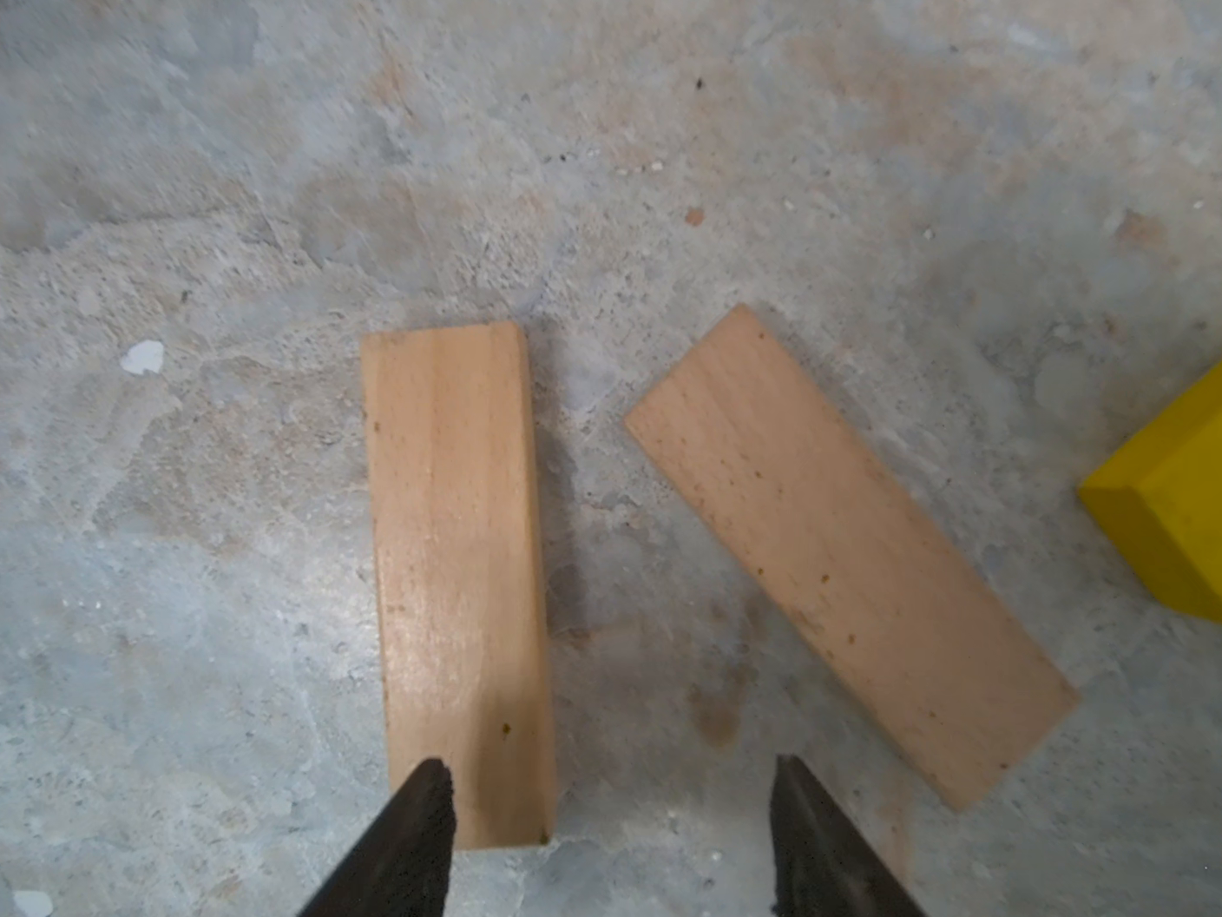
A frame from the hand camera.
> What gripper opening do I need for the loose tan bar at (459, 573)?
Just about 3.1 cm.
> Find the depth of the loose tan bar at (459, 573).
I'd estimate 10.8 cm.
